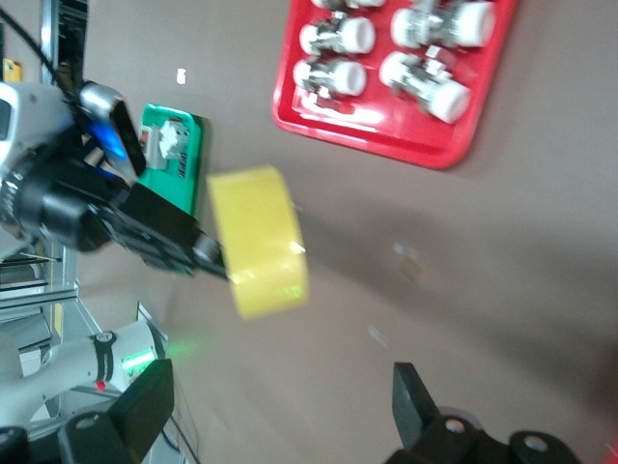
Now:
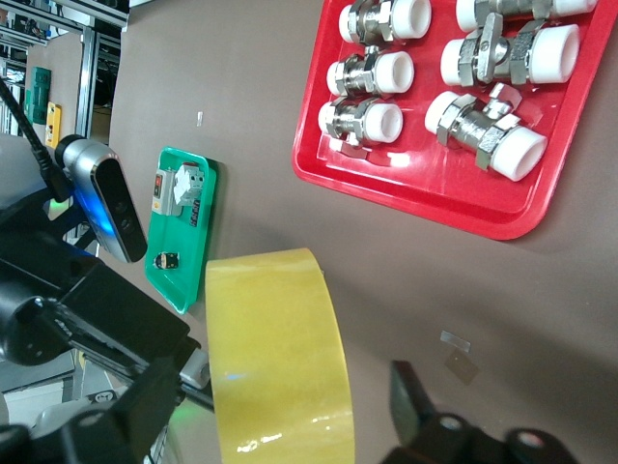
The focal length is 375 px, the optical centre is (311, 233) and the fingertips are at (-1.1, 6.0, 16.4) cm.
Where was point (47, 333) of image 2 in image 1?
[97, 229]
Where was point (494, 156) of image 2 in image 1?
[432, 104]
